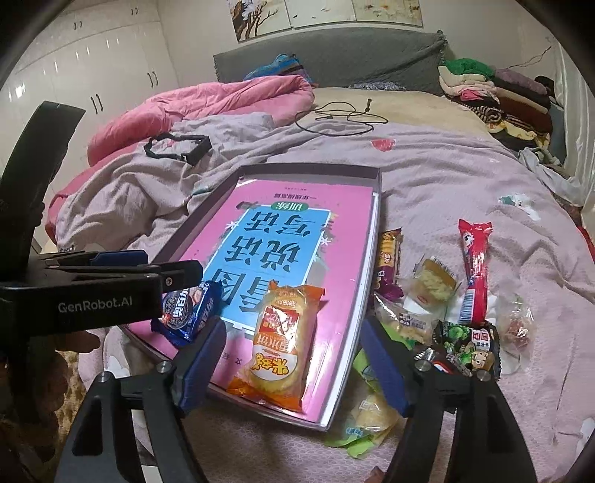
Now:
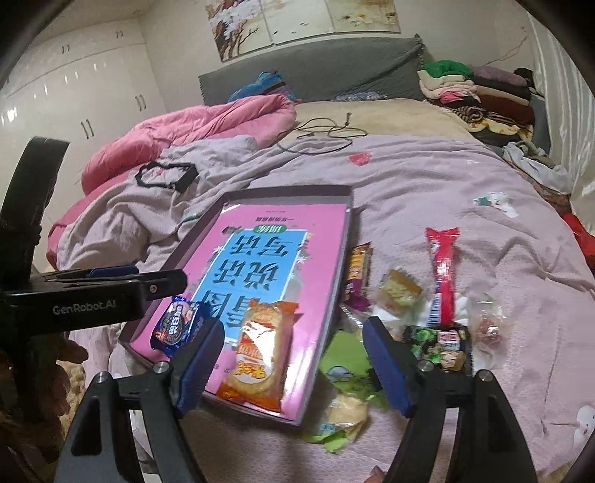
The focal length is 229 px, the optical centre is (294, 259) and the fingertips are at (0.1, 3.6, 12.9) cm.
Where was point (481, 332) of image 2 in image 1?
[511, 333]
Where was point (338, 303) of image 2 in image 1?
[370, 291]
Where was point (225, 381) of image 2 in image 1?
[238, 376]
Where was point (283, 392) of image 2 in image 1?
[305, 390]
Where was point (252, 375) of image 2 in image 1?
[273, 370]
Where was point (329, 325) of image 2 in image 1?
[359, 315]
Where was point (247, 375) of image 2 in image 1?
[267, 371]
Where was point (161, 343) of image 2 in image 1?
[164, 326]
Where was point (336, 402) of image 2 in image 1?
[367, 403]
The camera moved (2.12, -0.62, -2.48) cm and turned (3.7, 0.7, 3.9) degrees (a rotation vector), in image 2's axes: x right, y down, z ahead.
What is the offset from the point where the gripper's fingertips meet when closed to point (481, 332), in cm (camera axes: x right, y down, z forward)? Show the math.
Same point in image 1: (511, 333)
Lens distortion: too large to triangulate
Depth by eye ≈ 13.9 cm
Right of the camera ≈ 16.0 cm
Down from the camera ≈ 6.2 cm
Offset = (right, down, depth) - fingertips = (16.0, 6.2, 13.9) - (0.1, 3.6, 12.9) = (15.9, 2.6, 1.0) cm
Would the fingertips close on that exact spot? no
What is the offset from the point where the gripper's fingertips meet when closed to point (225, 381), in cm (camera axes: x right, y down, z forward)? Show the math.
Same point in image 1: (238, 376)
Lens distortion: too large to triangulate
Depth by eye ≈ 15.7 cm
Right of the camera ≈ -5.5 cm
Down from the camera ≈ 9.7 cm
Offset = (right, down, depth) - fingertips = (-5.5, 9.7, 15.7) - (0.1, 3.6, 12.9) = (-5.6, 6.1, 2.8) cm
Would the fingertips close on that exact spot? no
